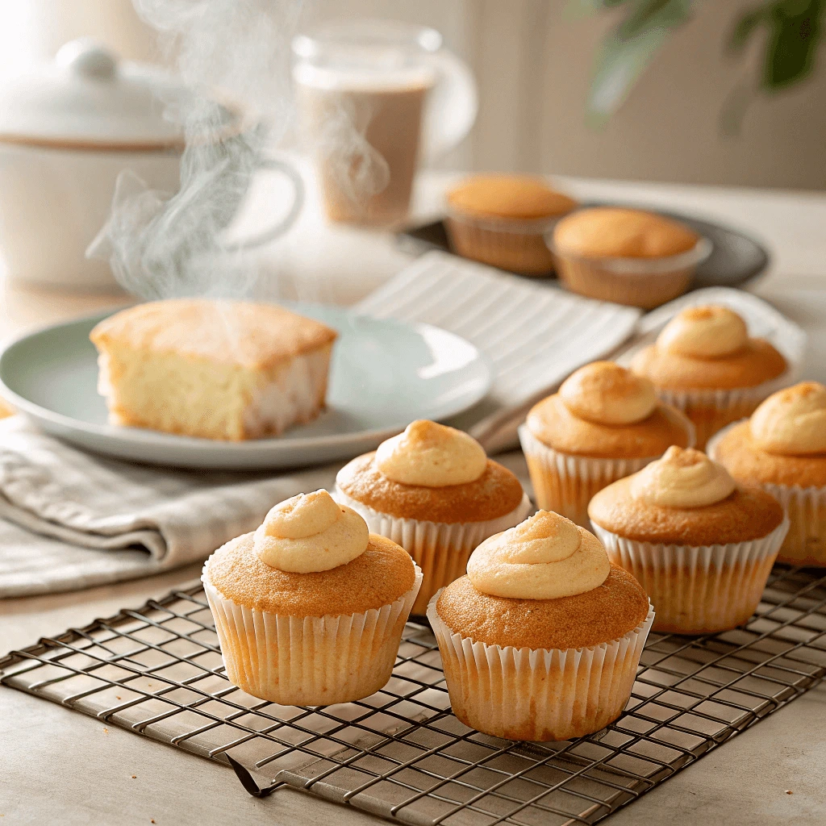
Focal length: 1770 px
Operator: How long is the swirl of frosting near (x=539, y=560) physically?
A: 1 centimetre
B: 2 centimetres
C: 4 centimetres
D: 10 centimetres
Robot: C
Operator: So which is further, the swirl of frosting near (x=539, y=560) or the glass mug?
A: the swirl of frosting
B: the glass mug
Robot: B
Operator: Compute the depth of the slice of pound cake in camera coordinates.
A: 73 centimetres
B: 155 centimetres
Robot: A
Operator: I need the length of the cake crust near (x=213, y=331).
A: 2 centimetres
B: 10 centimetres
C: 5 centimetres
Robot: B
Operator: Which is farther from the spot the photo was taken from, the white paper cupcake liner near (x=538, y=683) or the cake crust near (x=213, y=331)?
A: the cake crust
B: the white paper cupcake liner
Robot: A
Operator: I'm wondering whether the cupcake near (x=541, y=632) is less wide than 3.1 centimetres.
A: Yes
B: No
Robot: B
